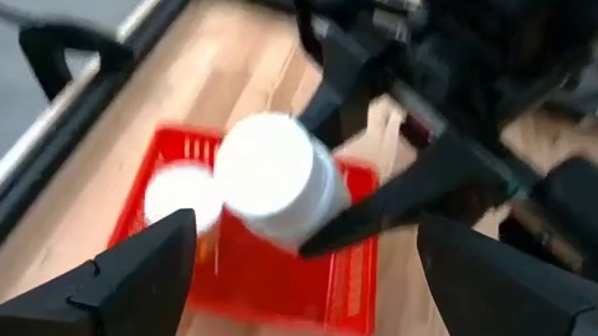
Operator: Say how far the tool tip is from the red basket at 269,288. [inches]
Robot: Approx. 7.0 inches.
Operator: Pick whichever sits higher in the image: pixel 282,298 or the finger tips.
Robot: The finger tips.
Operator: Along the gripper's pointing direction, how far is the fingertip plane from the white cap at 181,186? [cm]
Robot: Approx. 11.8 centimetres.
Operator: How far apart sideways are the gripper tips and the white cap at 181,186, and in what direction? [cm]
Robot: 6.6 centimetres to the left.
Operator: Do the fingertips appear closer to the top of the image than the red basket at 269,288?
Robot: Yes.
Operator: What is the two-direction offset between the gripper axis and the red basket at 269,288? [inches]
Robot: 0.6 inches to the left and 4.6 inches down.
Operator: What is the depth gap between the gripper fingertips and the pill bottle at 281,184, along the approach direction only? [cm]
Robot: Approx. 2.4 centimetres.
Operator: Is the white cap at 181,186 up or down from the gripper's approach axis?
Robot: Down.
